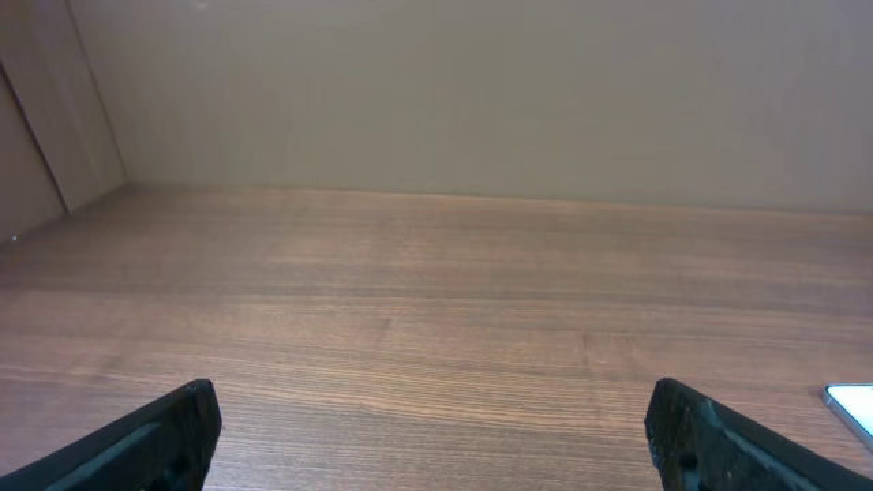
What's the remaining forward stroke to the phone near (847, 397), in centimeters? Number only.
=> 15.7
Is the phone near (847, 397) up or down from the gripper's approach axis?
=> down
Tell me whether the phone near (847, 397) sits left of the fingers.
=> Nope
